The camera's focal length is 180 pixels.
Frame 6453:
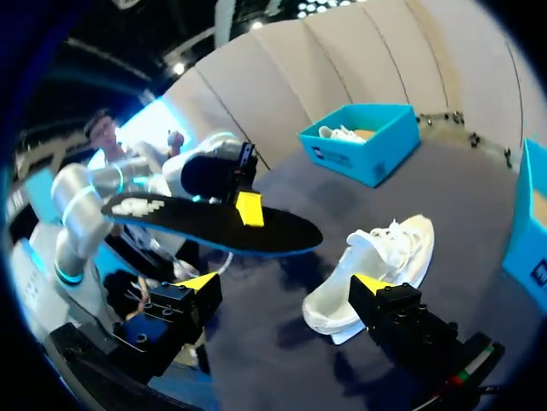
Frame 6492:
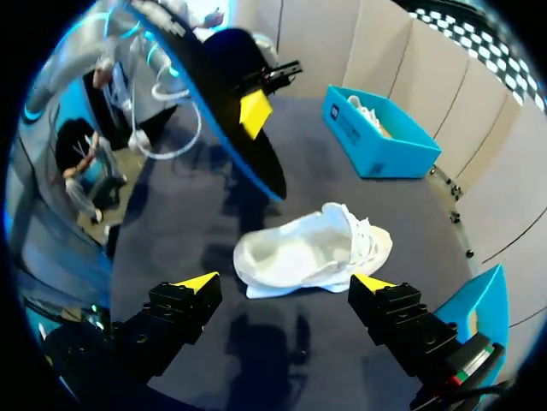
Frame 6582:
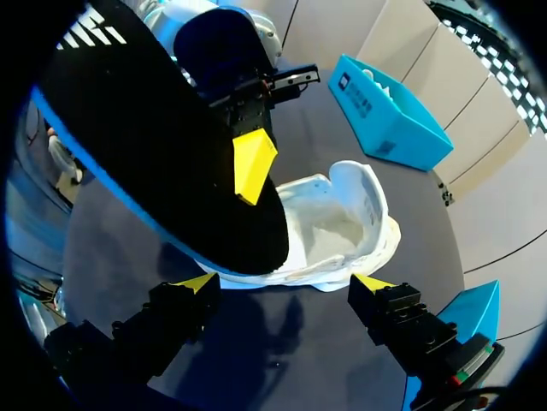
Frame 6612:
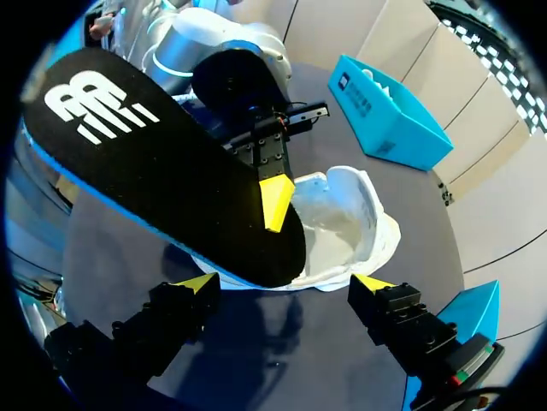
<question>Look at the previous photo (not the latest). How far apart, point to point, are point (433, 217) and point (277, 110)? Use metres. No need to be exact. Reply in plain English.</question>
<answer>My estimate is 0.49 m.</answer>
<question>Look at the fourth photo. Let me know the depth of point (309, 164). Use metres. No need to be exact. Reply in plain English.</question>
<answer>Estimated at 0.32 m.</answer>
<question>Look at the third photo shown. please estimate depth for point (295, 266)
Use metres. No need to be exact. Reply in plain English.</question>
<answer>Point (295, 266) sits about 0.22 m away.</answer>
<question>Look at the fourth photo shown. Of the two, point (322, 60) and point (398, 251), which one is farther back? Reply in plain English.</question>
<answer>Point (322, 60) is the farther one.</answer>
